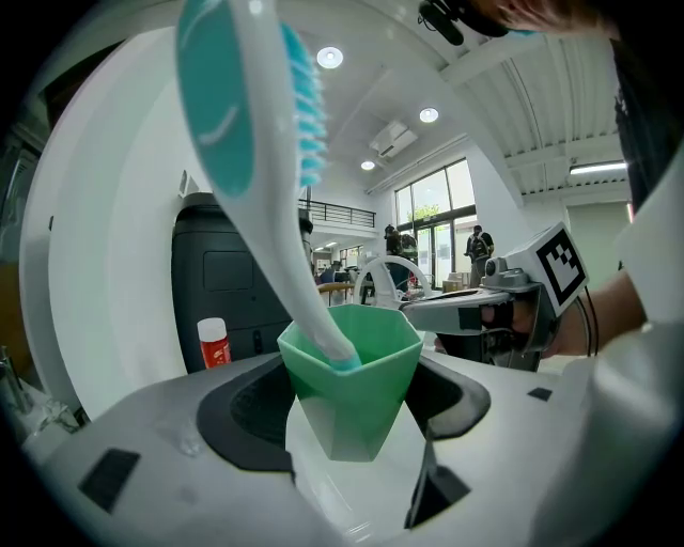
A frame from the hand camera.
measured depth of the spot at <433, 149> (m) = 3.92
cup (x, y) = <350, 374>
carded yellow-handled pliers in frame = 0
